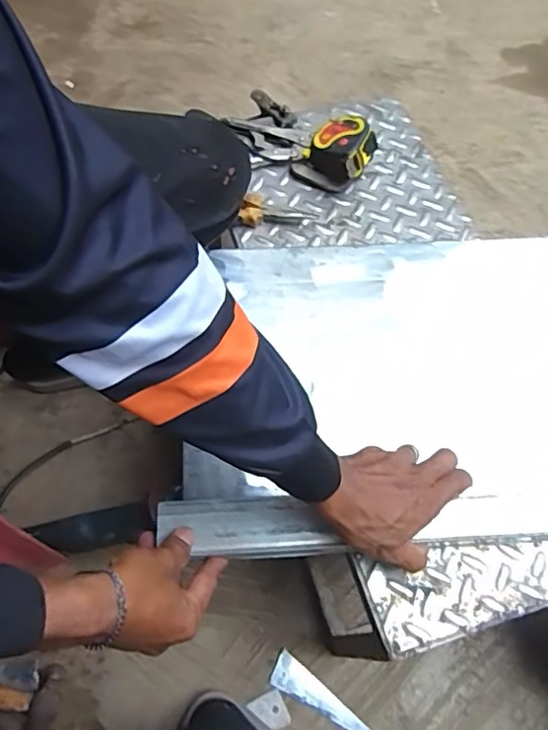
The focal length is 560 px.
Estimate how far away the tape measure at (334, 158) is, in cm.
71.4
